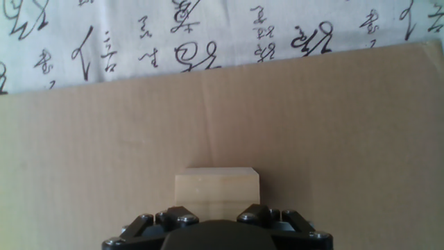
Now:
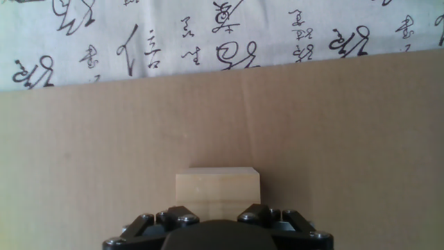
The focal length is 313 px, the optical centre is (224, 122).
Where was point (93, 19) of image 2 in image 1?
[46, 22]
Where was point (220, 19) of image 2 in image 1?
[179, 18]
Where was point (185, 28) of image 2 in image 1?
[142, 29]
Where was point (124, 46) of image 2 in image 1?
[79, 50]
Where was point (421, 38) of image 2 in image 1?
[386, 33]
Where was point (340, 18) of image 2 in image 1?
[303, 14]
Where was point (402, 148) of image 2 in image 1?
[366, 148]
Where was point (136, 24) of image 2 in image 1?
[91, 26]
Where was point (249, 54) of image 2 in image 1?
[209, 55]
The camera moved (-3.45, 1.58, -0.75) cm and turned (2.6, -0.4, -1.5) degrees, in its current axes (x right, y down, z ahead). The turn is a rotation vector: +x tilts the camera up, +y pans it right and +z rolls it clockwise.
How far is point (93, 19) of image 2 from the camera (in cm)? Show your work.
In image 1: (46, 22)
Lens distortion: small
Corrected for the turn = (46, 22) rotated by (-2.6, 0.4, 1.5) degrees = (54, 33)
Disparity in x = 54 - 93 = -39 px
Pixels from centre = 54 - 224 = -170 px
Depth = (focal length * move right - pixels from centre * move ahead) / disparity = (313 * (-3.45) - (-170) * (-0.75)) / (-39) = (-1079.85 - 127.5) / (-39) = -1207.35 / (-39) = 31.0 cm
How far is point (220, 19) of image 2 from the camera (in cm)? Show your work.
In image 1: (179, 18)
Lens distortion: small
Corrected for the turn = (179, 18) rotated by (-2.6, 0.4, 1.5) degrees = (184, 33)
Disparity in x = 184 - 220 = -36 px
Pixels from centre = 184 - 224 = -40 px
Depth = (focal length * move right - pixels from centre * move ahead) / disparity = (313 * (-3.45) - (-40) * (-0.75)) / (-36) = (-1079.85 - 30) / (-36) = -1109.85 / (-36) = 30.8 cm
